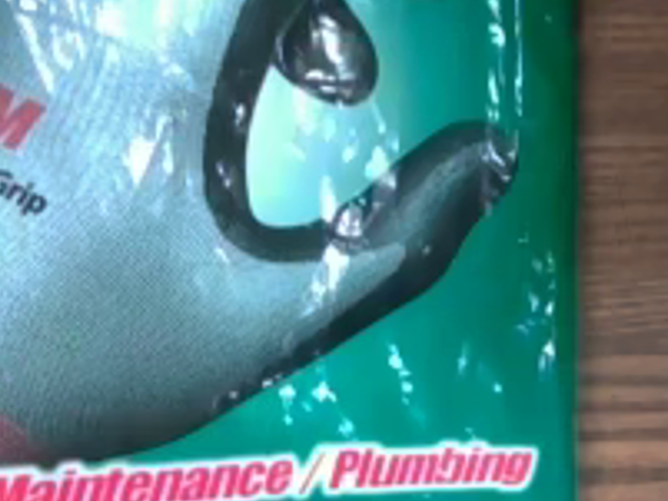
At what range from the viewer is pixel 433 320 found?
0.550 feet

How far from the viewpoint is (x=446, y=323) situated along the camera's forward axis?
16.8cm

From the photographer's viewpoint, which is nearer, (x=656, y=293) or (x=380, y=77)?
(x=380, y=77)

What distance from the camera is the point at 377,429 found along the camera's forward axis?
168 mm

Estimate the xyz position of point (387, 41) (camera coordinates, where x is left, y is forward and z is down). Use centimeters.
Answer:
(-0.9, 16.5, -3.2)

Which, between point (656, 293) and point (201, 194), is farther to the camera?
point (656, 293)

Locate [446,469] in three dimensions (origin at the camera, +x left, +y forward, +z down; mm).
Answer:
(-18, 169, 34)

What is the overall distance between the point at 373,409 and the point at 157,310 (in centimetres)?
3.5

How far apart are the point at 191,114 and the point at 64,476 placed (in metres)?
0.06

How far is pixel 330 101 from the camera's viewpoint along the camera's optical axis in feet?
0.54

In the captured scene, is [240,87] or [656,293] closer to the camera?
[240,87]

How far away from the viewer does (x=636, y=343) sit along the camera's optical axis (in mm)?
186

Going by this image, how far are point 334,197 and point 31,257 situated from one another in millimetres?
44

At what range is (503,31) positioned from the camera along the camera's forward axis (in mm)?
168

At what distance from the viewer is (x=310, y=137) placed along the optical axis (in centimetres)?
16.5

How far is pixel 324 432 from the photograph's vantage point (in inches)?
6.58

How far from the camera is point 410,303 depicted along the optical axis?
0.17 m

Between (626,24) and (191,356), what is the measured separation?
0.304 ft

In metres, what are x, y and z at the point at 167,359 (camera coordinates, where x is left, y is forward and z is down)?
(0.023, 0.163, 0.016)

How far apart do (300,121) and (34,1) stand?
0.04 meters
